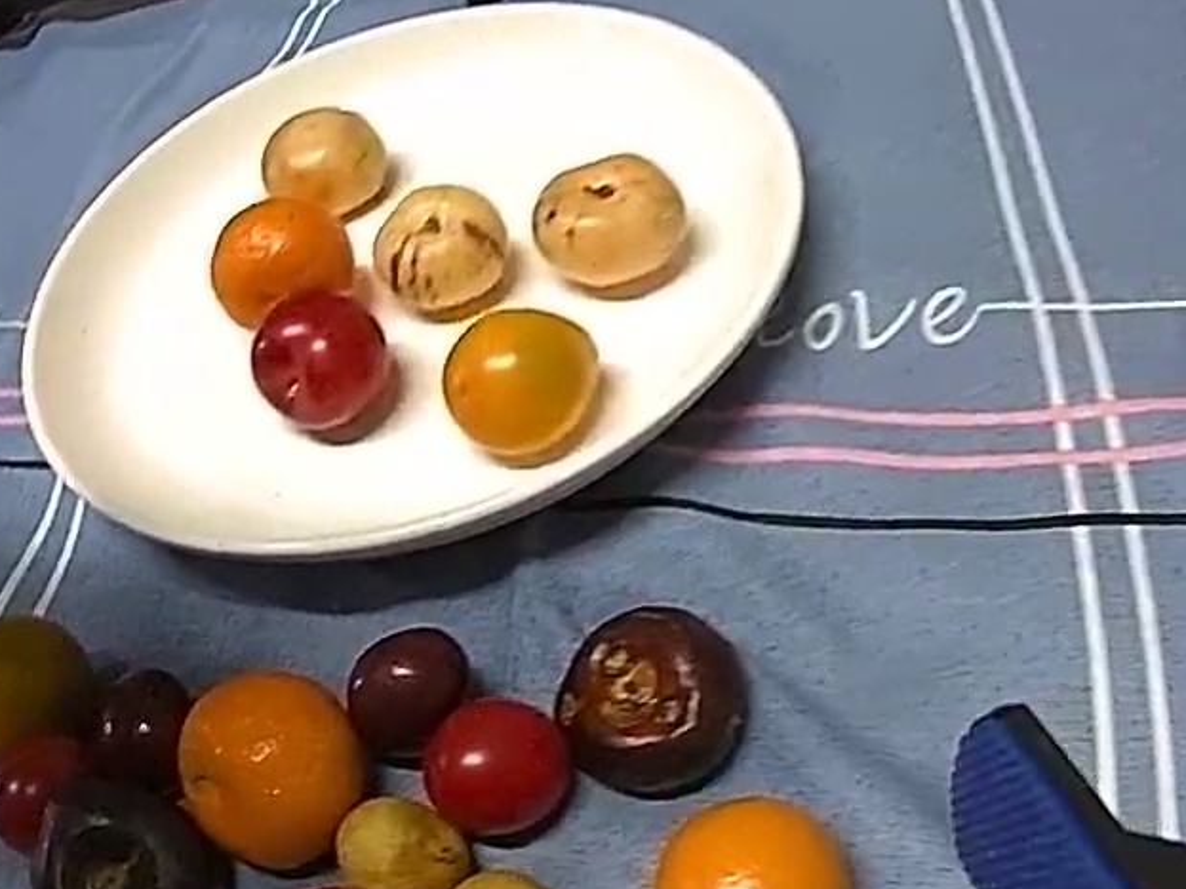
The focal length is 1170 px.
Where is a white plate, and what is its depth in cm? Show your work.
Position in the image: (145, 412)
Edges: (26, 413), (798, 156)
Span in pixels = sqrt((798 - 26)^2 + (413 - 156)^2) = 814 px
Actual span: about 24.9 cm
Depth = focal length * actual span / span in pixels = 1170 * 24.9 / 814 = 35.8 cm
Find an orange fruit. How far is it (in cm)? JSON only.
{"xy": [749, 886], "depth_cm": 19.5}
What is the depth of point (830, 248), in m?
0.343
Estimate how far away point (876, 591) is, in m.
0.263
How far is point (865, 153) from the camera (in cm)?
36.6
